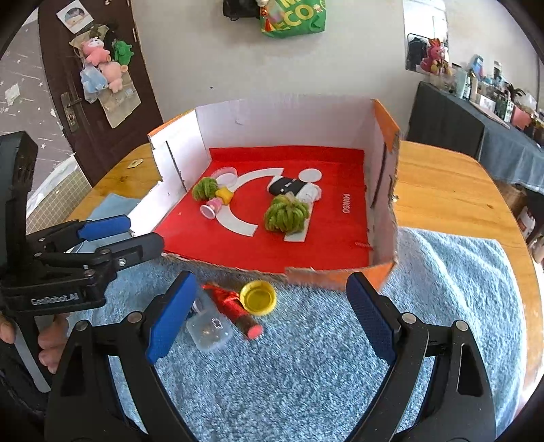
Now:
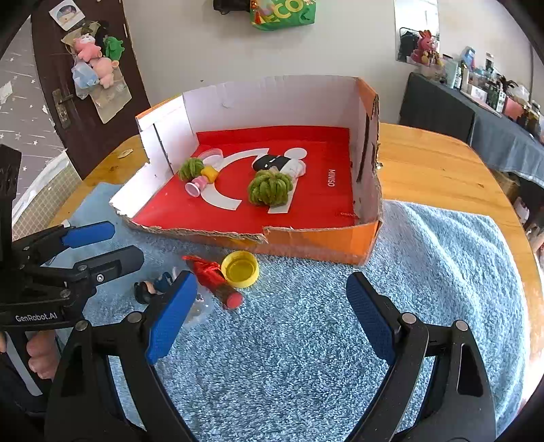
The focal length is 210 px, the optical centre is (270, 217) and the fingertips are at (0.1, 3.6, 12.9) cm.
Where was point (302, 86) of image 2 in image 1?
[318, 106]
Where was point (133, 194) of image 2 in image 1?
[147, 213]
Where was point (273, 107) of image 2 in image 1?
[288, 126]
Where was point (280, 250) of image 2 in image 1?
[297, 281]
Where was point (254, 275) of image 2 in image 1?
[272, 303]
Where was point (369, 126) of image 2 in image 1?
[386, 157]
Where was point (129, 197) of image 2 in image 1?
[143, 217]
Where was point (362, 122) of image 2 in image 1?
[379, 148]
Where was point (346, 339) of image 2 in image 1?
[356, 365]
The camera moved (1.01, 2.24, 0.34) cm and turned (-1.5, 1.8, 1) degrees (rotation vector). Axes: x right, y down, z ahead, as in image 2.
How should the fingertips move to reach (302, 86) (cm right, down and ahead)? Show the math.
Match in image 1: (318, 106)
Lens distortion: too large to triangulate
Estimated depth: about 24.8 cm
Right of the camera: about 4.4 cm
Down from the camera: about -18.0 cm
From the fingertips = (right, down, depth) - fingertips = (4.4, -18.0, 24.8) - (0.1, 3.6, 12.9) = (4.3, -21.6, 11.9) cm
Between the fingers? no
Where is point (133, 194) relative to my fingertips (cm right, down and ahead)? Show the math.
Match in image 1: (147, 213)
Lens distortion: too large to triangulate
Estimated depth: about 23.3 cm
Right of the camera: about -18.0 cm
Down from the camera: about -3.0 cm
From the fingertips = (right, down, depth) - fingertips = (-18.0, -3.0, 23.3) - (0.1, 3.6, 12.9) = (-18.1, -6.6, 10.4) cm
Between the fingers? no
